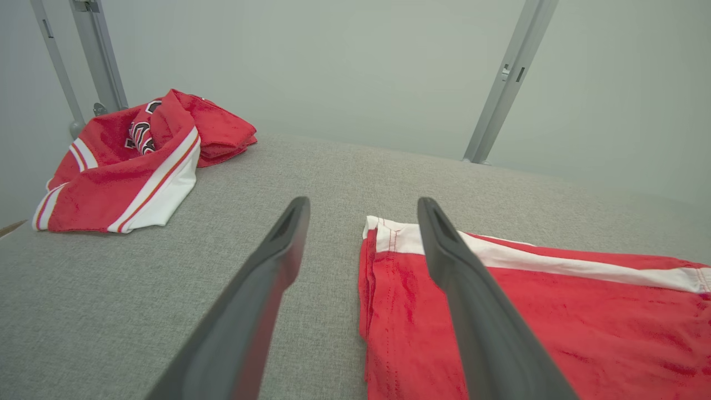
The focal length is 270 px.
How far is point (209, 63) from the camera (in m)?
0.668
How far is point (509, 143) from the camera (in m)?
0.762
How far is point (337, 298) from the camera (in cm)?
21.3
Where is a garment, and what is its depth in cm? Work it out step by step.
Pixel: (122, 182)
Edges: (62, 230), (207, 100)
Size in the image = √((207 - 62)² + (230 - 100)²) = 195 px
Actual size ≈ 21.0 cm
Depth = focal length · actual size / size in the image = 270 · 21.0 / 195 = 29.1 cm
